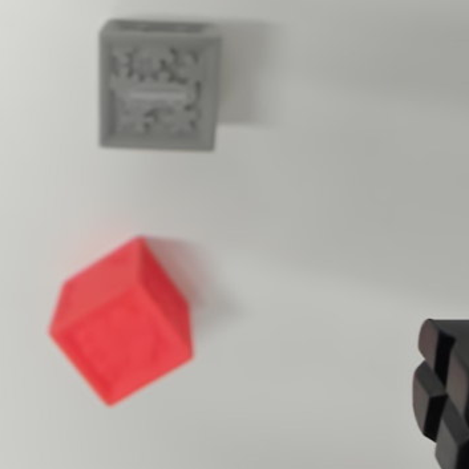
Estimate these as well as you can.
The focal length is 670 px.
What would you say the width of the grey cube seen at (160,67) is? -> About 2.1in
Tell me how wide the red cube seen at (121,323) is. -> About 2.8in
